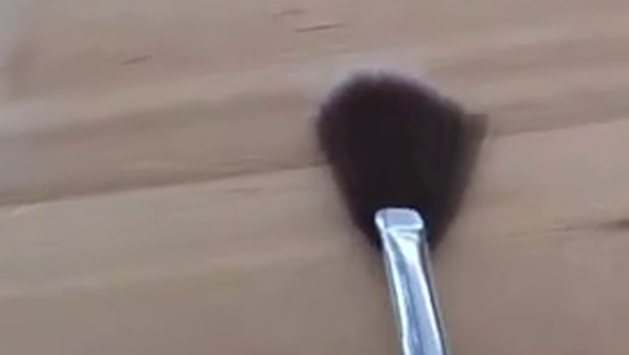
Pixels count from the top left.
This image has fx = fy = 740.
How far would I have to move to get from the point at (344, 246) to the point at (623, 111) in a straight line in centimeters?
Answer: 4.9
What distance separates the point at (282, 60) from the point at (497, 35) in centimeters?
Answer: 3.6
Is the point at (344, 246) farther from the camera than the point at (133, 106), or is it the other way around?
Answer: point at (133, 106)
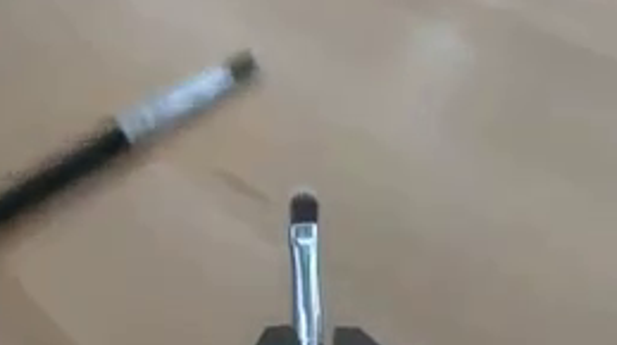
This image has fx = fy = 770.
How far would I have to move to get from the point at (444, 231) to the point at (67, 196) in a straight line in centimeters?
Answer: 7.6
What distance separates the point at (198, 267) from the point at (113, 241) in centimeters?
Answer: 1.9
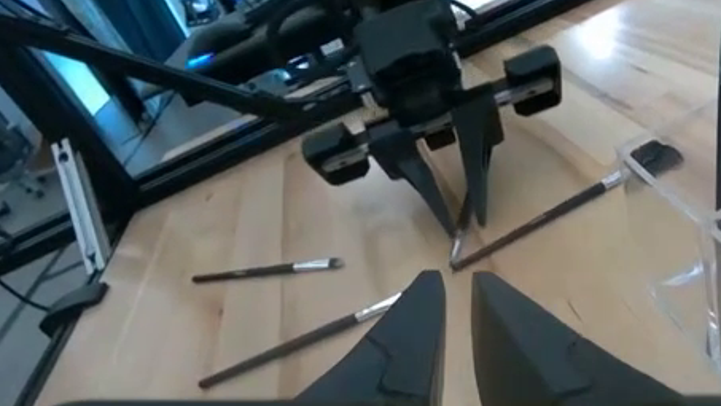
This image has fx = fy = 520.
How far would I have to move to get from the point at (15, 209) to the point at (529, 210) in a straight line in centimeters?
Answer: 444.9
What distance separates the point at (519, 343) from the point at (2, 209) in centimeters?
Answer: 467.0
